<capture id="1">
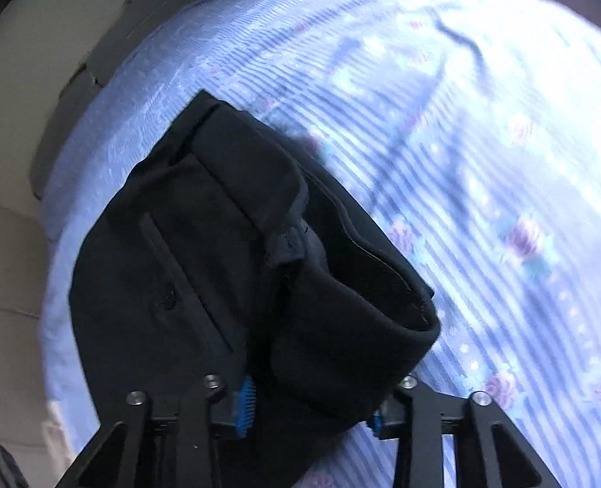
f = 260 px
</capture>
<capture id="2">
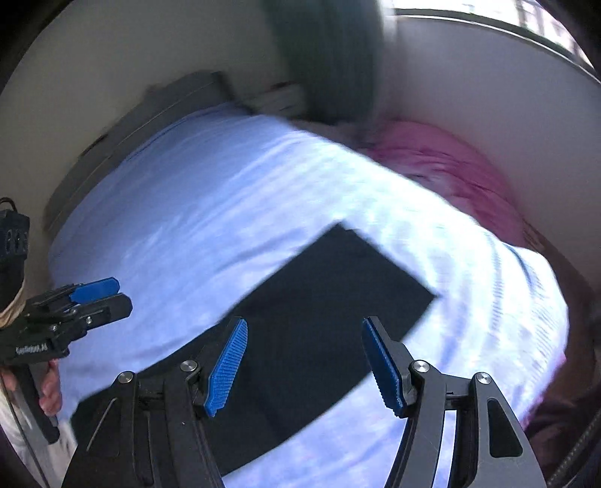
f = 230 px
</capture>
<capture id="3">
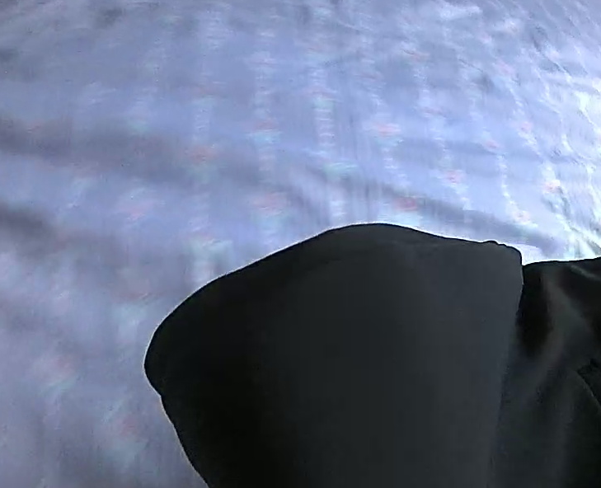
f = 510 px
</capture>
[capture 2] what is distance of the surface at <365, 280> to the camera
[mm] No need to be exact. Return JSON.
{"result_mm": 329}
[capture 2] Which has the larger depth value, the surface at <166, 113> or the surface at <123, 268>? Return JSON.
{"result": "surface at <166, 113>"}
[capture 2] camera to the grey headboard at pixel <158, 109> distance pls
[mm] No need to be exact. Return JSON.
{"result_mm": 1065}
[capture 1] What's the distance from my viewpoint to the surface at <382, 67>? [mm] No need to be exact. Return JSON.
{"result_mm": 160}
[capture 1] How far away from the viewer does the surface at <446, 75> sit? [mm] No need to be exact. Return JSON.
{"result_mm": 134}
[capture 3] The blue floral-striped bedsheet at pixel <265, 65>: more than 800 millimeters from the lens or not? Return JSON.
{"result": false}
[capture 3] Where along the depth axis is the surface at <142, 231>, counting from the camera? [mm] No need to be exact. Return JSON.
{"result_mm": 379}
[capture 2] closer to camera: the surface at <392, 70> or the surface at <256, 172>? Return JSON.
{"result": "surface at <256, 172>"}
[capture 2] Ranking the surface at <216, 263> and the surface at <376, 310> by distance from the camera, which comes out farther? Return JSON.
{"result": "surface at <216, 263>"}
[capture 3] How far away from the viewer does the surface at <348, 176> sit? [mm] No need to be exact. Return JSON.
{"result_mm": 436}
